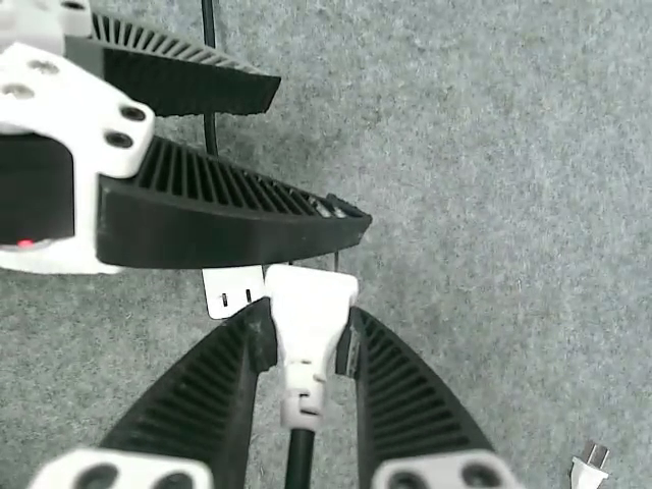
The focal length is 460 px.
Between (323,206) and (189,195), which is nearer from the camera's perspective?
(189,195)

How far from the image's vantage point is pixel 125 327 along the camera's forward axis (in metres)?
0.240

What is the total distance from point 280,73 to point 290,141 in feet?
0.121

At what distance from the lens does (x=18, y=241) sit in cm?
9.2

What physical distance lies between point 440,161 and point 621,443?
0.250 meters

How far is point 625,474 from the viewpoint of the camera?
338mm

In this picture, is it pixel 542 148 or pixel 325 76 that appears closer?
pixel 325 76

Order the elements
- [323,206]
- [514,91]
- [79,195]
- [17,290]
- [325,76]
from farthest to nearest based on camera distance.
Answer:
1. [514,91]
2. [325,76]
3. [17,290]
4. [323,206]
5. [79,195]

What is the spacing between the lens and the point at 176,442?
0.266 ft

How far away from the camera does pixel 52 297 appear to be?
0.754 feet

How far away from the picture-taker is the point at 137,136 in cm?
9.3

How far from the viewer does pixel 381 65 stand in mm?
270

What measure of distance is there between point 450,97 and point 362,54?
0.061m

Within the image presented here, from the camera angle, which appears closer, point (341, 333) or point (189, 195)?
point (189, 195)

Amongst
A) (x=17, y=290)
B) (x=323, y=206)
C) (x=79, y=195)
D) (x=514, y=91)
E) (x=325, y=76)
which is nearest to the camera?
(x=79, y=195)

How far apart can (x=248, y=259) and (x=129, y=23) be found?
0.096 m

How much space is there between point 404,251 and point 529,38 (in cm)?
16.1

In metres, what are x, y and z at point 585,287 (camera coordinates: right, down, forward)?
(0.172, 0.030, 0.317)

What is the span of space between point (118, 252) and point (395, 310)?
206mm

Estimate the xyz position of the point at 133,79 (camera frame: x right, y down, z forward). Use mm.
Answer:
(-62, -51, 143)

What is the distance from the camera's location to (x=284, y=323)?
121mm

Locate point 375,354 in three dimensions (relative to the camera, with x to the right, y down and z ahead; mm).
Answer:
(10, 26, 111)

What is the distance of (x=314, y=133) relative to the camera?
261mm
